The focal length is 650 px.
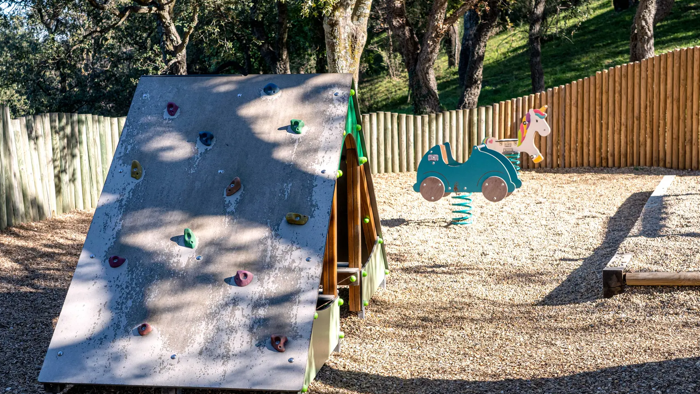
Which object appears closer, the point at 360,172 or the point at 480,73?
the point at 360,172

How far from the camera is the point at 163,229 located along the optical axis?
4175 mm

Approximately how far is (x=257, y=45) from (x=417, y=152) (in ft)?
31.0

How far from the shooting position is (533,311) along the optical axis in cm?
544

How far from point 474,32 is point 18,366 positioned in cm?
1620

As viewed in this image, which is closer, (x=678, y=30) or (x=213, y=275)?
(x=213, y=275)

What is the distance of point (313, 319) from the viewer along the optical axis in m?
3.73

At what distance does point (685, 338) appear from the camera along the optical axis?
14.3ft

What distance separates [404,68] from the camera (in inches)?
1098

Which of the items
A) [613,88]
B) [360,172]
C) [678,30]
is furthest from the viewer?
[678,30]

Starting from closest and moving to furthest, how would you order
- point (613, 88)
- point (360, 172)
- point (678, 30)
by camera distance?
point (360, 172) < point (613, 88) < point (678, 30)

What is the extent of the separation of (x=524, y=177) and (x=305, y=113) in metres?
8.49

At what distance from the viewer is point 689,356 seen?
4066 mm

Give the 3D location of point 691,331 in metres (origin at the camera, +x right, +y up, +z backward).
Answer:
(2.35, -0.93, -4.47)

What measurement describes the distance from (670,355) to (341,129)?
2560 millimetres

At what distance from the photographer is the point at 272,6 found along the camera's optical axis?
1993 centimetres

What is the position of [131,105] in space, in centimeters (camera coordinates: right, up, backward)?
(-157, 66, -475)

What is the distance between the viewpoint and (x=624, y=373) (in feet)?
13.0

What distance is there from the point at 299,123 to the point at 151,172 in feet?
3.43

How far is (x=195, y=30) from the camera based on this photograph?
61.4 feet

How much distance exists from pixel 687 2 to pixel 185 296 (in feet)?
82.5

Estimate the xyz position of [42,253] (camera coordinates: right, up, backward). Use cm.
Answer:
(-352, -64, -759)

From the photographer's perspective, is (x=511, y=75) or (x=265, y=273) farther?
(x=511, y=75)
